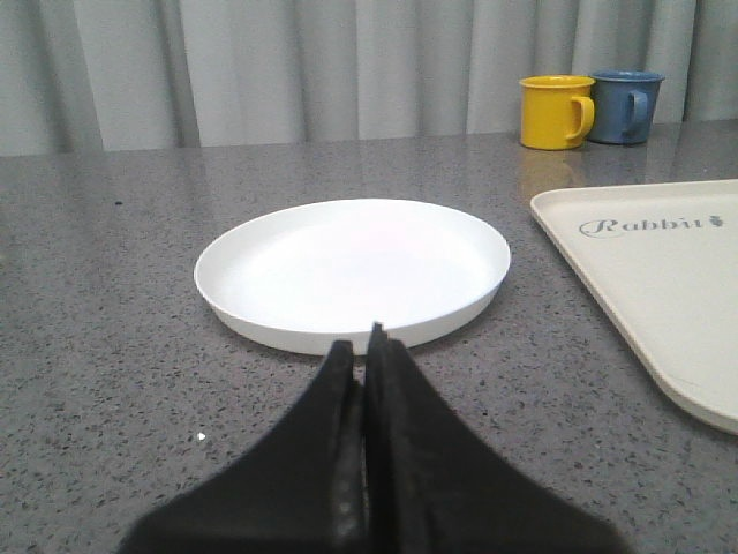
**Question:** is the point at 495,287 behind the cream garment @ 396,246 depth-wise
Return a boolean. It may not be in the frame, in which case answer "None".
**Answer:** None

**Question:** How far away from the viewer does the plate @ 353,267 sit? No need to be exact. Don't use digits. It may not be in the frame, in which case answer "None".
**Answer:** thirty-seven centimetres

